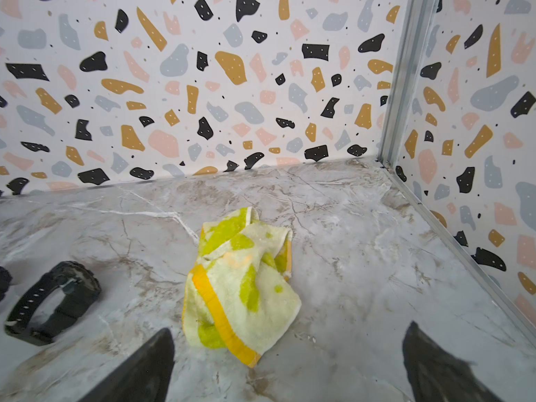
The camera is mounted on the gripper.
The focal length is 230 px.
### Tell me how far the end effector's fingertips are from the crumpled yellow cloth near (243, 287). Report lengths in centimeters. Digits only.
14.3

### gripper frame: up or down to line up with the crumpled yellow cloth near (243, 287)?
down

